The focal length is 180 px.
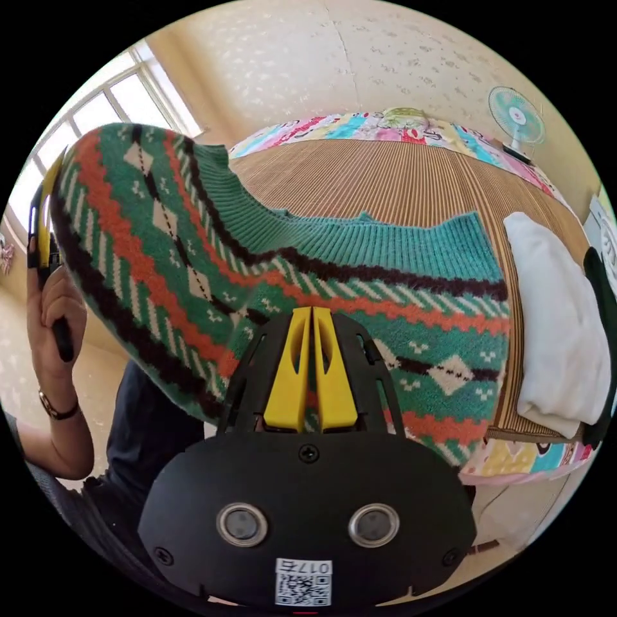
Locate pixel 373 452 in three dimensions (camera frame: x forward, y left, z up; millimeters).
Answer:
(43, -20, -41)

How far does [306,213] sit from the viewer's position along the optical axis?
0.34 metres

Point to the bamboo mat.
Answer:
(386, 180)

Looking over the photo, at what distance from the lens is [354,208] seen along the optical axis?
306 millimetres

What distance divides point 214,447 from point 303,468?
0.094 feet

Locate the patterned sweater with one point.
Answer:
(360, 290)

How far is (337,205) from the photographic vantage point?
12.83 inches

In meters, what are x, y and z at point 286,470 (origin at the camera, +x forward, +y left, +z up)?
(0.040, 0.006, -0.043)

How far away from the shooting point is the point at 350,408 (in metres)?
0.06

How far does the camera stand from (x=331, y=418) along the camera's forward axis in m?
0.06

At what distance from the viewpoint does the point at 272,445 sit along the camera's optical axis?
0.150ft

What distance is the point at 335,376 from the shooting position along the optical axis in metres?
0.08

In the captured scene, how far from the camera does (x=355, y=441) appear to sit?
0.152 ft
